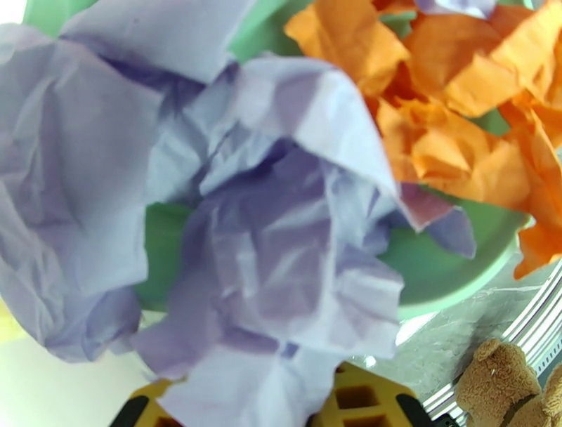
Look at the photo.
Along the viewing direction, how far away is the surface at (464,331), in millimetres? Roughly 324 mm from the viewpoint.
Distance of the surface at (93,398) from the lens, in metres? 0.349 m.
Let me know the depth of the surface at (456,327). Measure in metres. 0.327 m.
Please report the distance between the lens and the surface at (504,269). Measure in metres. It's about 0.306 m away.
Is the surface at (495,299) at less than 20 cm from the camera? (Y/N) N
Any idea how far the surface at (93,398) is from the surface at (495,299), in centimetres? It comes to 65.0 cm.
